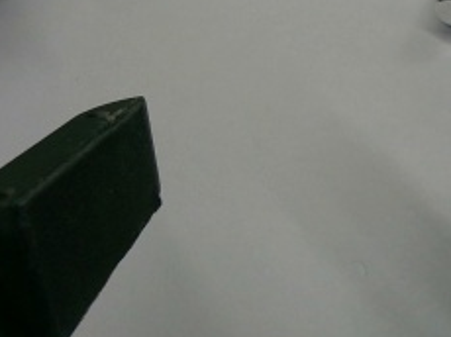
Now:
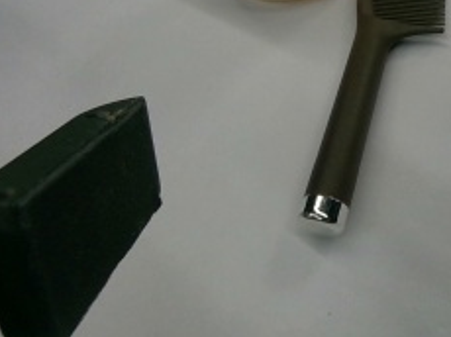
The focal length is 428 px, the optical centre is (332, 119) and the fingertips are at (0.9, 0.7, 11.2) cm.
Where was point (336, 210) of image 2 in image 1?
out of view
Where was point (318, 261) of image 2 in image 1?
[445, 48]
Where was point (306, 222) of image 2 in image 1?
[443, 4]
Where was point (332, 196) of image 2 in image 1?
out of view
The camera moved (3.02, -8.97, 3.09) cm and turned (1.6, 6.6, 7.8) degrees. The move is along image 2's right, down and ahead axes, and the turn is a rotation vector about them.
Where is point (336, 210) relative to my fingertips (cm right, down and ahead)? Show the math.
Same point in image 1: out of view, so can't triangulate
Depth by eye ≈ 16.3 cm
Right of the camera = (x - centre x) * depth / focal length = (336 - 332) * 16.3 / 428 = 0.2 cm
Down from the camera = (y - centre y) * depth / focal length = (210 - 119) * 16.3 / 428 = 3.5 cm
From the fingertips = (right, down, depth) - fingertips = (0.2, 3.5, 16.3) - (0.9, 0.7, 11.2) = (-0.7, 2.8, 5.1) cm
Would the fingertips close on that exact spot? no
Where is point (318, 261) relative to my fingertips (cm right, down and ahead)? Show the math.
Same point in image 1: (445, 48)
Lens distortion: small
Corrected for the turn = (445, 48) rotated by (-1.6, -6.6, -7.8) degrees = (384, 51)
Parallax in y = 51 - 261 = -210 px
Pixels from centre = 51 - 119 = -68 px
Depth = (focal length * move down - pixels from centre * move ahead) / parallax = (428 * (-8.97) - (-68) * 3.09) / (-210) = (-3839.16 - (-210.12)) / (-210) = -3629.04 / (-210) = 17.3 cm
Right of the camera = (x - centre x) * depth / focal length = (318 - 332) * 17.3 / 428 = -0.6 cm
Down from the camera = (y - centre y) * depth / focal length = (261 - 119) * 17.3 / 428 = 5.7 cm
From the fingertips = (right, down, depth) - fingertips = (-0.6, 5.7, 17.3) - (0.9, 0.7, 11.2) = (-1.5, 5.0, 6.1) cm
Would the fingertips close on that exact spot? no
